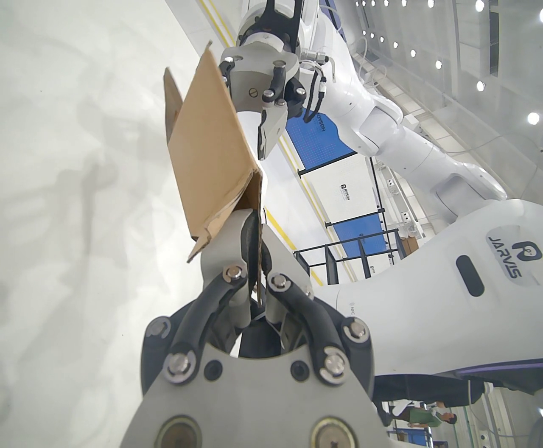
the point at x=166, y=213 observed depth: 32.0cm
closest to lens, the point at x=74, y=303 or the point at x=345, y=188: the point at x=74, y=303
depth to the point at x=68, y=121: 22.0cm
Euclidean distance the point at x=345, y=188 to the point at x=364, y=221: 70.4cm
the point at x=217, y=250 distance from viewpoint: 10.0cm
